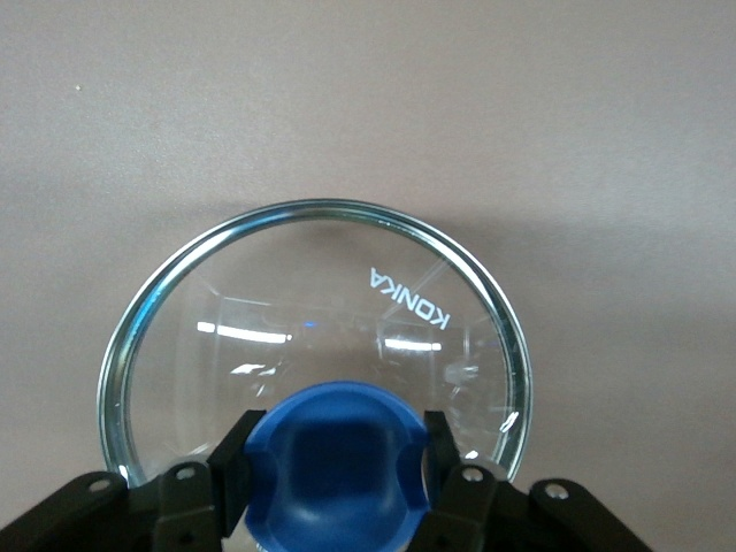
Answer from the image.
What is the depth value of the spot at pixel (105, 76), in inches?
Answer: The spot at pixel (105, 76) sits about 8.7 in away.
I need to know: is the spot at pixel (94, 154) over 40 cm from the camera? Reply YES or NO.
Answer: NO
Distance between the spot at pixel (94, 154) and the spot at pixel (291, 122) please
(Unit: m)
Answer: Roughly 0.102 m.
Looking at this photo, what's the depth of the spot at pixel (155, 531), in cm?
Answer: It's 8.5 cm away.
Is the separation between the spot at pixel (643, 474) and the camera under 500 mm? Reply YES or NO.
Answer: YES
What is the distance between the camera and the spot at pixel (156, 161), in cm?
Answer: About 23.0 cm from the camera.
